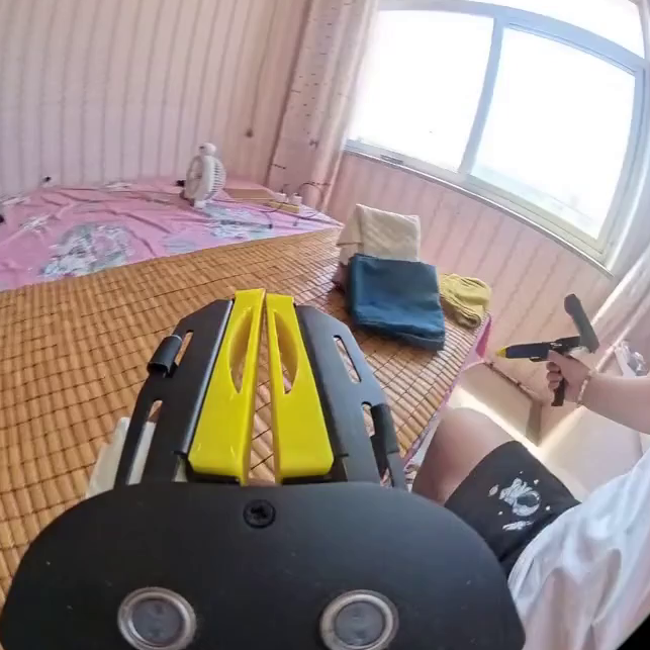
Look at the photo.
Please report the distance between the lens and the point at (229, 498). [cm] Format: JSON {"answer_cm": 5}
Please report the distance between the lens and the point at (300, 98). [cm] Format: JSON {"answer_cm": 186}
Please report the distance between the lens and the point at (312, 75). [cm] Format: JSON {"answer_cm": 172}
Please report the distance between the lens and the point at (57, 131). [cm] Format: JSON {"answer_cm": 91}
